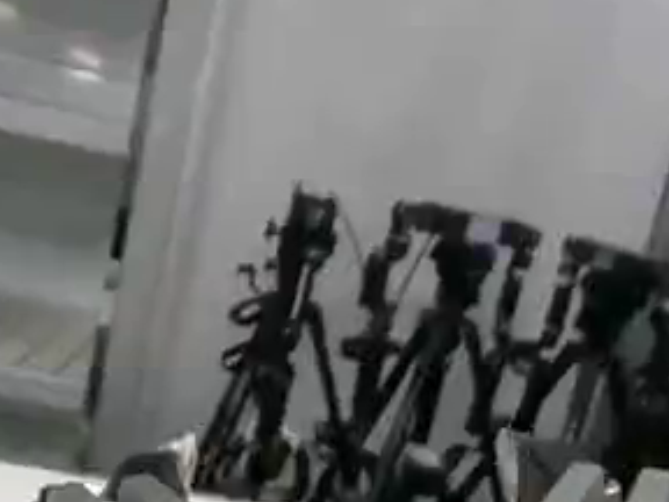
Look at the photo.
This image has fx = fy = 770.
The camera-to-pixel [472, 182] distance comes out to 1.68 m.
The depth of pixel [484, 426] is 1.38 m.
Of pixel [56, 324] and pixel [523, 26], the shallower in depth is pixel [56, 324].
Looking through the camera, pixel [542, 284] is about 1.70 m away.
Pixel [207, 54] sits 1.54 m from the camera.
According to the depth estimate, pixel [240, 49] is 1.56 m from the camera.
